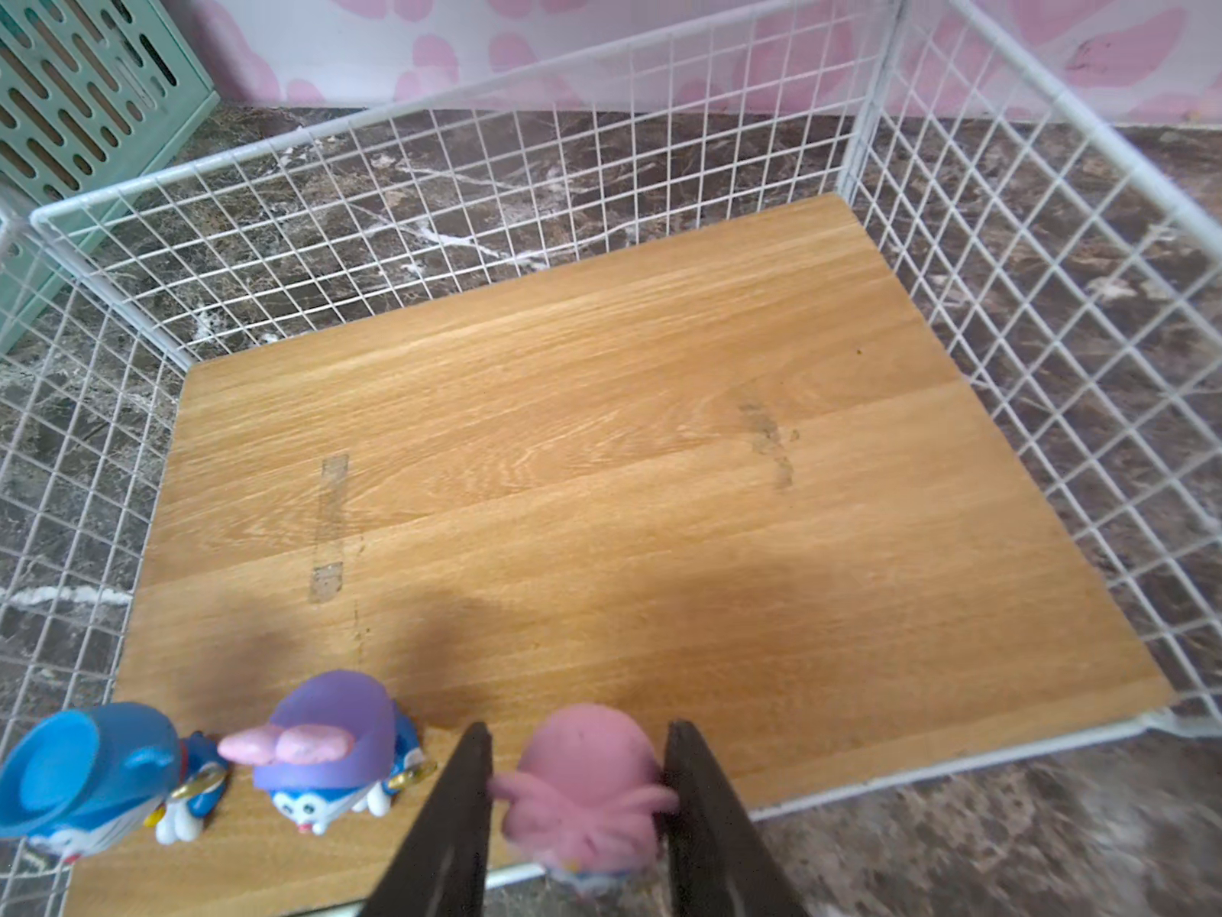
Of the small pink toy @ (584, 791) and the bottom board @ (655, 479), the smaller one in real life is the small pink toy.
To place the bottom board @ (655, 479) at the blue toy @ (101, 772), the robot would have to move it horizontally to the left in the image.
the bottom board @ (655, 479) is the destination; in depth from the camera, the blue toy @ (101, 772) goes farther
Relative to the bottom board @ (655, 479), the small pink toy @ (584, 791) in camera depth is closer.
The blue toy @ (101, 772), as compared with the small pink toy @ (584, 791), is found further to the left in the image.
The bottom board @ (655, 479) is the target; the vertical direction the blue toy @ (101, 772) needs to travel in the image is up.
